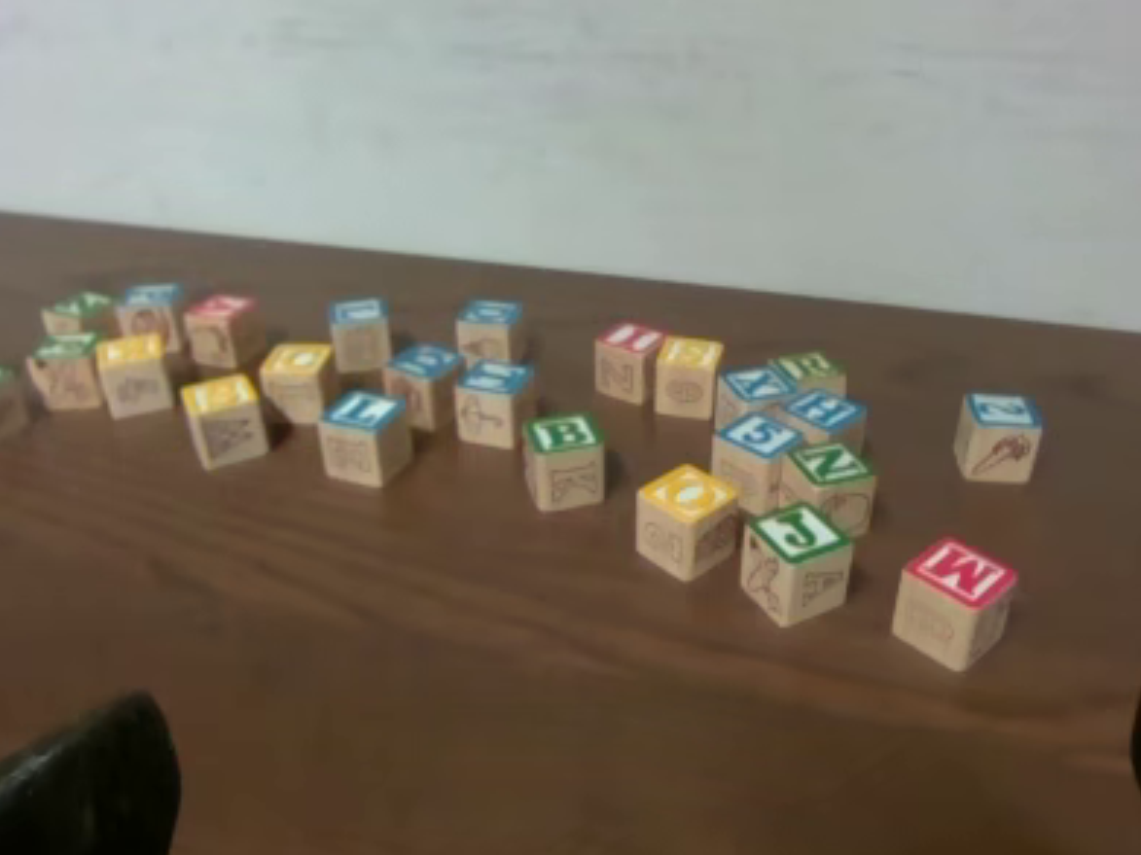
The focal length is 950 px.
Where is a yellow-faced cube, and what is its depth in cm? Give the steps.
Pixel: (687, 500)
Edge pixels: (688, 465), (688, 579)
Apparent size = 579 - 465 = 114 px
Physical size ≈ 4.6 cm
Depth = focal length × physical size / apparent size = 950 × 4.6 / 114 = 38.3 cm
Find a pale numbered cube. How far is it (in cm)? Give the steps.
Pixel: (952, 582)
Edge pixels: (903, 579), (1002, 629)
Apparent size = √((1002 - 903)² + (629 - 579)²) = 111 px
Physical size ≈ 3.9 cm
Depth = focal length × physical size / apparent size = 950 × 3.9 / 111 = 33.4 cm
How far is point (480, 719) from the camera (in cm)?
31.6
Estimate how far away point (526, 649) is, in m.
0.345
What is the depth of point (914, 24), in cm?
52.9
